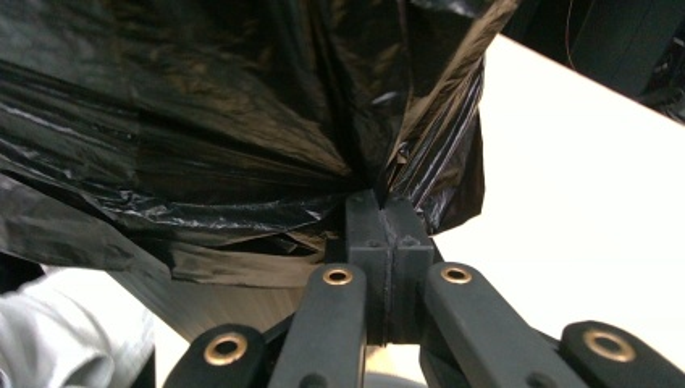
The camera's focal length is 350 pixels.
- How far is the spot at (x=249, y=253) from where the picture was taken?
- Close to 10.6 cm.
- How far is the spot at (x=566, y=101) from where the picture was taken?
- Close to 46.6 cm.
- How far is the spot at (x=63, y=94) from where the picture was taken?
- Close to 7.6 cm.
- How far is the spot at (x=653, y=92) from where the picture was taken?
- Close to 143.6 cm.
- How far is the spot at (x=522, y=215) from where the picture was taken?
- Close to 33.1 cm.
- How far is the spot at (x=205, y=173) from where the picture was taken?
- Close to 9.1 cm.
